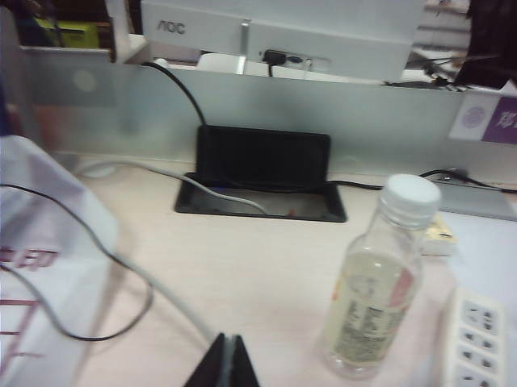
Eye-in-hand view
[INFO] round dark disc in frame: No
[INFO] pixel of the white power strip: (478, 343)
